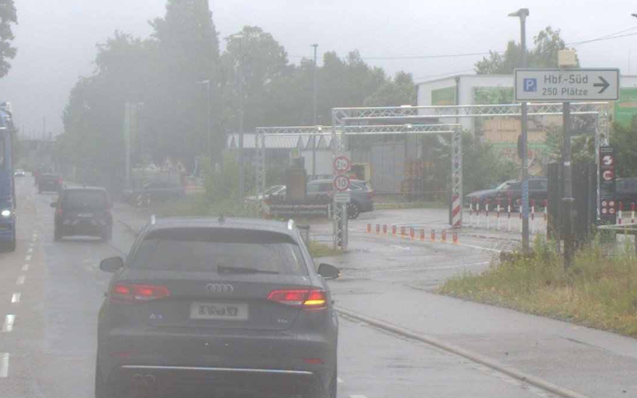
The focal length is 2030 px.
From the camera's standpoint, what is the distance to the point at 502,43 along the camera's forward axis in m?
31.0

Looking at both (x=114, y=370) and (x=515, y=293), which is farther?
(x=515, y=293)

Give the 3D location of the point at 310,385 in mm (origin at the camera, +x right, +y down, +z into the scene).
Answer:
(-56, 1256, 13750)

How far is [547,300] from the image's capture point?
2769cm

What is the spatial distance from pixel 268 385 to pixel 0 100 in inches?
1700

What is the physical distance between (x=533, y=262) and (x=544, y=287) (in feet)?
12.5

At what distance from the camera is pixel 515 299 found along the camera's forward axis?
28540 mm

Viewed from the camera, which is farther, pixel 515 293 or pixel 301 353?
pixel 515 293

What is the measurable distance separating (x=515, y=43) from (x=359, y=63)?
2.38 metres

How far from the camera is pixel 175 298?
1377 centimetres

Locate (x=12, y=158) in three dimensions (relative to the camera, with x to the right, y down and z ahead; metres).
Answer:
(-8.07, -1.07, 53.39)

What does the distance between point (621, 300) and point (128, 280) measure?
12565 mm

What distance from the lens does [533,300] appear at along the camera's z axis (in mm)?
28003

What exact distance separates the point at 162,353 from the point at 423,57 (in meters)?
17.7

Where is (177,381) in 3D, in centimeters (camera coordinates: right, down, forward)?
(-96, 123, 1375)

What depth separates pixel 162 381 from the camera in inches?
540

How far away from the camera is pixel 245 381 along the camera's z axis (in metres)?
13.7

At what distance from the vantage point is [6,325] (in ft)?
77.6

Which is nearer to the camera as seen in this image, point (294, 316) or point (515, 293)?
point (294, 316)

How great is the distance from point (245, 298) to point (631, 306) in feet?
38.0

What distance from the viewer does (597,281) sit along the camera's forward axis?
2895cm
